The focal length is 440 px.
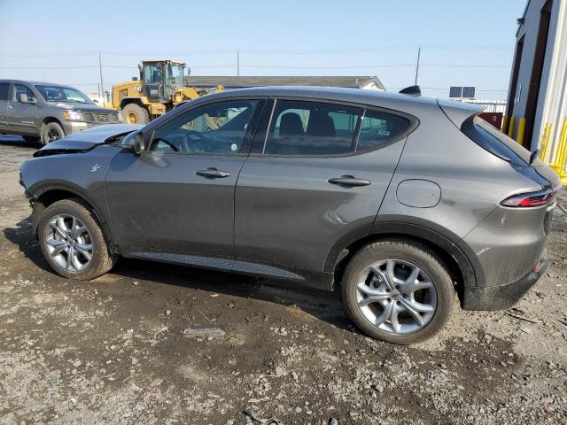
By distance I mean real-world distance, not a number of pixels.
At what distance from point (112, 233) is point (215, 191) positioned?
1.15 m

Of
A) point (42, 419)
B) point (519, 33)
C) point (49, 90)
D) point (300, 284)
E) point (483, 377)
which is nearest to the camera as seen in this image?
point (42, 419)

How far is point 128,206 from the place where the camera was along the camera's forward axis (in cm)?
368

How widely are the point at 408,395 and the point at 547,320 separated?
1.69 metres

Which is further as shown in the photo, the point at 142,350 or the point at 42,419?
the point at 142,350

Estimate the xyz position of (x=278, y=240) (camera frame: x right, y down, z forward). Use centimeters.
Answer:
(-4, 21, 326)

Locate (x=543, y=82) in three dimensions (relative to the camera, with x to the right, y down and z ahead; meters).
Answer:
(6.00, -2.99, 10.09)

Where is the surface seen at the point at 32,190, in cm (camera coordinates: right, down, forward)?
(-237, -20, 412)

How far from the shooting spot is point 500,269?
2.86 meters

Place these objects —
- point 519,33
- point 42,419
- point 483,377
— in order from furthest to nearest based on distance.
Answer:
point 519,33
point 483,377
point 42,419

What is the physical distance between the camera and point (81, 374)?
2.75 m

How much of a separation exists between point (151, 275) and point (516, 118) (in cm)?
1362

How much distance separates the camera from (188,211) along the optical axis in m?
3.47

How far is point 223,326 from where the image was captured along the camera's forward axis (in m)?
3.37

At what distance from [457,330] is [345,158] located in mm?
1608

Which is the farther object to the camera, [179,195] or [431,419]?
[179,195]

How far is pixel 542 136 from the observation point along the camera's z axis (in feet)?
31.6

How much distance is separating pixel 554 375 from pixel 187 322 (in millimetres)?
2572

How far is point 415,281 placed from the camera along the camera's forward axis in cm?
301

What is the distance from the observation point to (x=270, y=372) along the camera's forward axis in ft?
9.25

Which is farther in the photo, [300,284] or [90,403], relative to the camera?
[300,284]

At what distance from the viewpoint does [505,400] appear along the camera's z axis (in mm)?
2584

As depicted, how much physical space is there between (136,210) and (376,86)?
43905 millimetres
